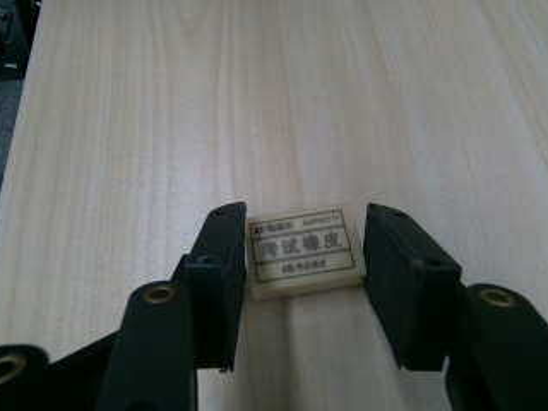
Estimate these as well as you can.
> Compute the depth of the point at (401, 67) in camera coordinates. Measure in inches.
5.7
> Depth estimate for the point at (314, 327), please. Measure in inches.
4.3
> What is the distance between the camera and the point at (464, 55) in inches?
5.7
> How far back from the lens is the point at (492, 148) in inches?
5.1
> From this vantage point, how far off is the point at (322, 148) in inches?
5.2
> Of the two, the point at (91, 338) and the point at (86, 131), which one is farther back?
point at (86, 131)
